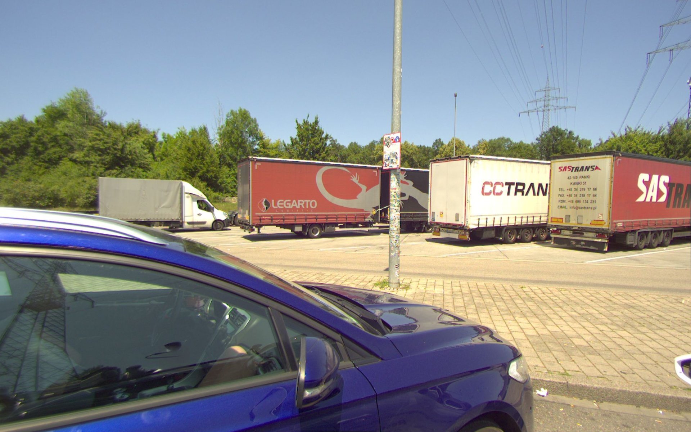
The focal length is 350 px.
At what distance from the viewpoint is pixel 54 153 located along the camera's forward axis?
39590 millimetres

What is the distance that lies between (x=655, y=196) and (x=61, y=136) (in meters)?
55.5

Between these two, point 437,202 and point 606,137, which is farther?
point 606,137

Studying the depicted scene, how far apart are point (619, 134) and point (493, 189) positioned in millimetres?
33124

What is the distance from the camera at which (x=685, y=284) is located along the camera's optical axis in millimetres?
7933

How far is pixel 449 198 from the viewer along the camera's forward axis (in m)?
16.6

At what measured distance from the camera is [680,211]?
58.8 feet

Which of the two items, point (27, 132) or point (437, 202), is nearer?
point (437, 202)

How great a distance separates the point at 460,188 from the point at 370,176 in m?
6.14

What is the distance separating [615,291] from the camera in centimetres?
630

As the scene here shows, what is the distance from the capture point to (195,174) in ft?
125

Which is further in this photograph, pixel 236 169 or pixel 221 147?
pixel 221 147

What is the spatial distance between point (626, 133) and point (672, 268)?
35.5m

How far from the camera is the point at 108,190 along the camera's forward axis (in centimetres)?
2035

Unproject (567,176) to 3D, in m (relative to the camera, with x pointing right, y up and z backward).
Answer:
(9.61, 1.78, -15.56)

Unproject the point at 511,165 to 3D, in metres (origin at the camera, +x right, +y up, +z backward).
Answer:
(7.96, 2.49, -17.29)

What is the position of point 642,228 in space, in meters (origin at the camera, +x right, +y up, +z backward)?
(13.45, -0.42, -16.17)

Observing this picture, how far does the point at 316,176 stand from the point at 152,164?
27228 mm

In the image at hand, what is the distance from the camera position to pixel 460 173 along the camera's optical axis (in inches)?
630

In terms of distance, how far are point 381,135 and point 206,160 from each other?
3445cm

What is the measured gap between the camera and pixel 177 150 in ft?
123

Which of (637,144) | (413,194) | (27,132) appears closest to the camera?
(413,194)

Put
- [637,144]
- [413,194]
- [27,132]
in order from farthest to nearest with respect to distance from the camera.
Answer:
[27,132], [637,144], [413,194]
